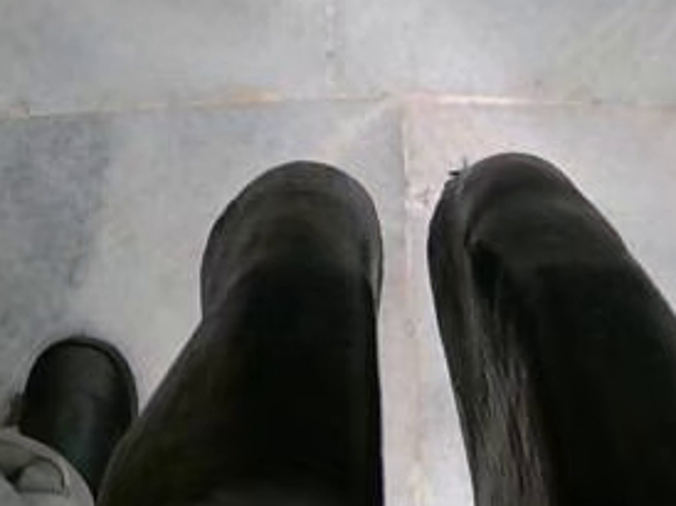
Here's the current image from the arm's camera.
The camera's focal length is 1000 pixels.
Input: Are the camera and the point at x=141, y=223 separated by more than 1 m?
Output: Nope
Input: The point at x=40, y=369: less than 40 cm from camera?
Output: Nope
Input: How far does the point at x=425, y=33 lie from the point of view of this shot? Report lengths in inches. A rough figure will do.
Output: About 25 in
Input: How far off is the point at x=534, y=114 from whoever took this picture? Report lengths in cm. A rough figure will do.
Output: About 64 cm
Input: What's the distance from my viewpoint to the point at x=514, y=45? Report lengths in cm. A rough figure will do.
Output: About 64 cm
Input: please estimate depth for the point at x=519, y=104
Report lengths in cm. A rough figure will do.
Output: About 64 cm
